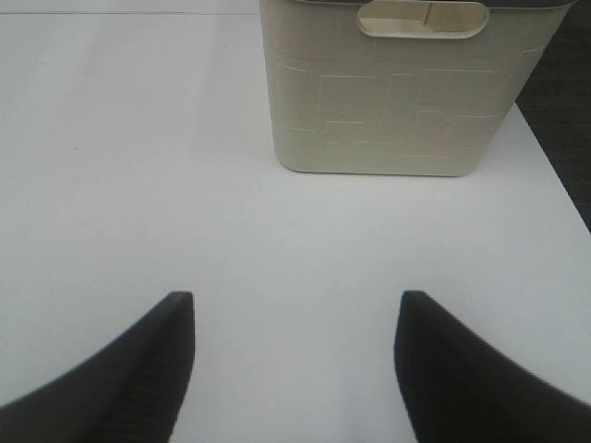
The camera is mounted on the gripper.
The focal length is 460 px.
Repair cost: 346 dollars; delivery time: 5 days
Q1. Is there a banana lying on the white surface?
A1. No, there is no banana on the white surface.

Q2. depth from camera for the bin seen at (406, 102)
Answer in metres. Reply in plain English.
A2. Roughly 0.405 metres from the viewpoint.

Q3. How much greater is the camera distance to the spot at pixel (115, 137) than to the spot at pixel (120, 348) in metres? Reply in plain English.
A3. Roughly 0.427 metres.

Q4. Quick one: depth of the spot at pixel (485, 133) in metres? Reply in plain English.
A4. I'd estimate 0.436 metres.

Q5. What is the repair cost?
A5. 346 dollars

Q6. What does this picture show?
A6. A beige plastic container with a handle opening sits on a plain white surface, with two dark gripper fingers at the bottom of the view.

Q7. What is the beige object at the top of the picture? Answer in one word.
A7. Bin

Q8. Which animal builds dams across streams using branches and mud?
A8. Beavers build dams across streams using branches and mud.

